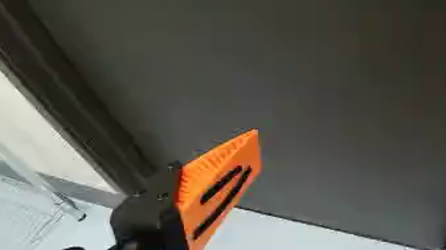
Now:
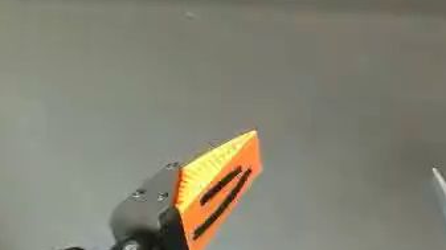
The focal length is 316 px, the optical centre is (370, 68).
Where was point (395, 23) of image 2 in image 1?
out of view
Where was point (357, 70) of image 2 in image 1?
out of view
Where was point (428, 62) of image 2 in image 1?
out of view
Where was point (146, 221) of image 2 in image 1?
on the gripper
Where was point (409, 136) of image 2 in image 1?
out of view
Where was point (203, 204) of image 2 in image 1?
on the gripper
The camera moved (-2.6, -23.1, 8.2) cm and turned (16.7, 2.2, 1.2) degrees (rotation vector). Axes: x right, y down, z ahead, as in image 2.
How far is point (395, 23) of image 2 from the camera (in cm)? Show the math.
In image 1: out of view, so can't triangulate
Estimated depth: about 22.8 cm
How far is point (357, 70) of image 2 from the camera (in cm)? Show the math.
In image 1: out of view, so can't triangulate
Estimated depth: about 24.6 cm
